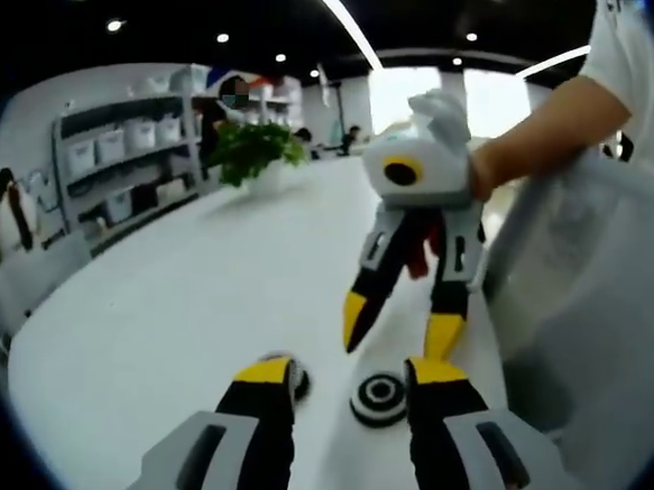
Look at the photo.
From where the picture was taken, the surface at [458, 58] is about 322.7 centimeters away.
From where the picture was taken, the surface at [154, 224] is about 83.6 centimeters away.
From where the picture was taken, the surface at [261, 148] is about 72.6 centimeters away.
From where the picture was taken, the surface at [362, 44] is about 280.8 centimeters away.
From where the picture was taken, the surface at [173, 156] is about 231.6 centimeters away.
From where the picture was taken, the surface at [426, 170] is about 13.9 centimeters away.
